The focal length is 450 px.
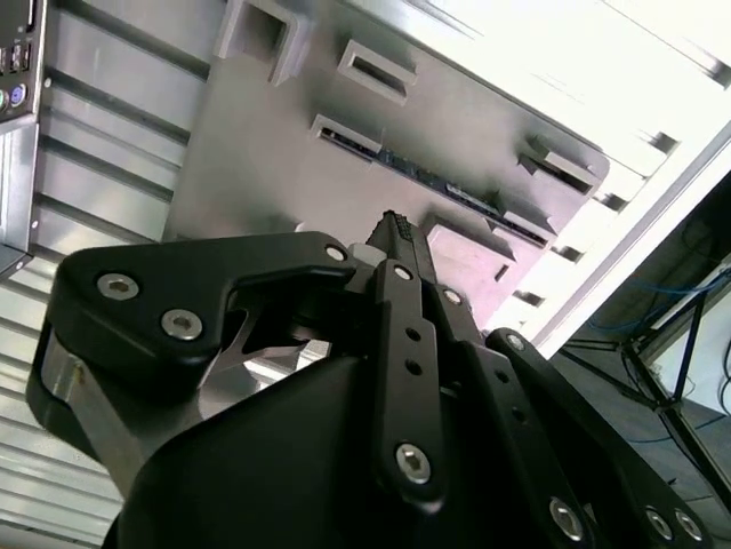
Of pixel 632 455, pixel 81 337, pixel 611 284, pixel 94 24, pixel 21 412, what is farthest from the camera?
pixel 21 412

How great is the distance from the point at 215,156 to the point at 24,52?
0.318 ft

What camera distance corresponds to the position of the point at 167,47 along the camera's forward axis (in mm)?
234

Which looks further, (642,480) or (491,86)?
(491,86)

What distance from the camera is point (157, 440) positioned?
0.068 meters

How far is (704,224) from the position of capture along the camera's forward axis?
1132mm

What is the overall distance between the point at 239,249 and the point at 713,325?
1.399 metres

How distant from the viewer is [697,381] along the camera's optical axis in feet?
4.131

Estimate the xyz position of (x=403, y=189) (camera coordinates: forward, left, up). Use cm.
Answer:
(26.1, -2.3, 4.7)

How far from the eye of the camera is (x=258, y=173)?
260 millimetres

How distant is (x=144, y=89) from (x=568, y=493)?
267mm

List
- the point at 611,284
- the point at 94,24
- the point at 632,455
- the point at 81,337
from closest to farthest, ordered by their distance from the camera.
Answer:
the point at 81,337 → the point at 632,455 → the point at 94,24 → the point at 611,284

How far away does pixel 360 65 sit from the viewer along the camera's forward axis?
21.1 centimetres

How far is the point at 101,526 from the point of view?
48.5 cm

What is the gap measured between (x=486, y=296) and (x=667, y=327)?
3.718 feet

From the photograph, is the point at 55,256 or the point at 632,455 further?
the point at 55,256

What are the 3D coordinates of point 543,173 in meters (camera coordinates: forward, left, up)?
(0.228, -0.091, 0.049)

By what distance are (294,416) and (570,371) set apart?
154.1 centimetres

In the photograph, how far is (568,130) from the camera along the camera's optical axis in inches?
9.65

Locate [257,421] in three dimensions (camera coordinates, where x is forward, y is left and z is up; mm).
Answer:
(69, 16, -23)

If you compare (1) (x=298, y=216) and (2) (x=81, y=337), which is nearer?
(2) (x=81, y=337)

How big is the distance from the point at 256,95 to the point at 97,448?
0.203 metres

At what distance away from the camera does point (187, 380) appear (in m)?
0.073
